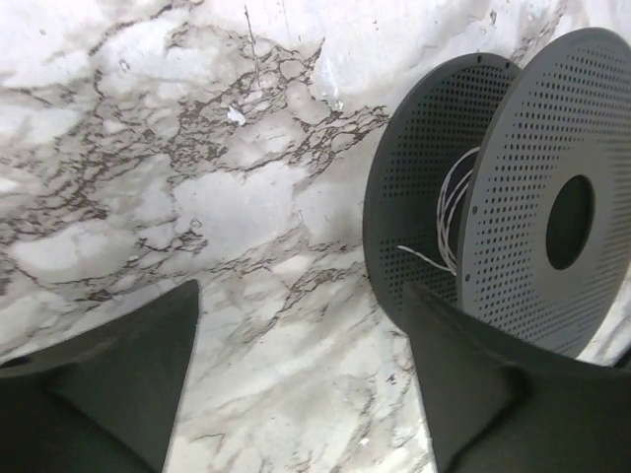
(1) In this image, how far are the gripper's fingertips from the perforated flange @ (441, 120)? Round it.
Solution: I estimate 14 cm.
